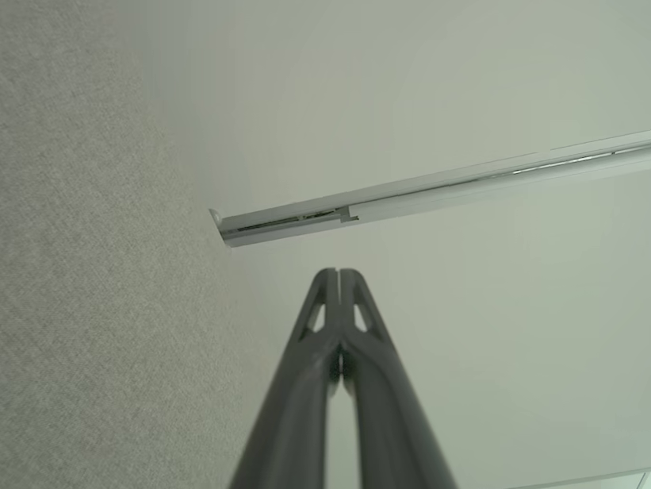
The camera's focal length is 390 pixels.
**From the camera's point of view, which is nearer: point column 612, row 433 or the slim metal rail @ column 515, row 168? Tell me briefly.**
The nearer one is the slim metal rail @ column 515, row 168.

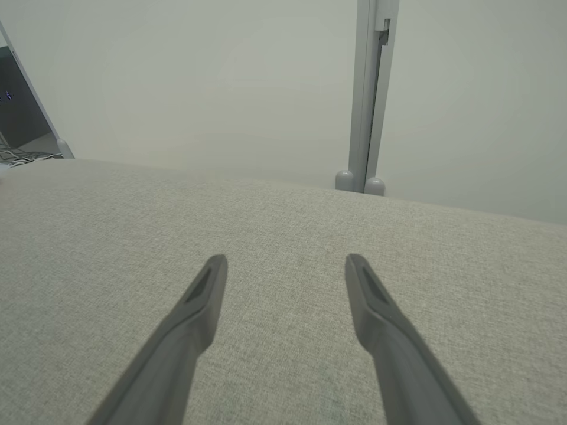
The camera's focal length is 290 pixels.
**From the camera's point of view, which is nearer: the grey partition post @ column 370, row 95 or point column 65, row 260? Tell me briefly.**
The nearer one is point column 65, row 260.

